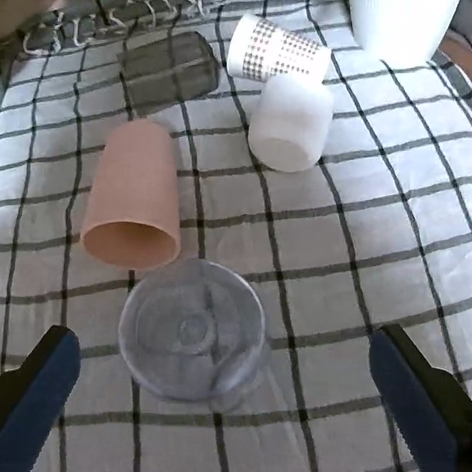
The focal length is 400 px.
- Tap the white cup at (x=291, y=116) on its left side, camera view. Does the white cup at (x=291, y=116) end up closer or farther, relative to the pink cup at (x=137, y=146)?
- farther
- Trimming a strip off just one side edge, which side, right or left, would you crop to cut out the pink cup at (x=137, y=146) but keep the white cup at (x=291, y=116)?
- left
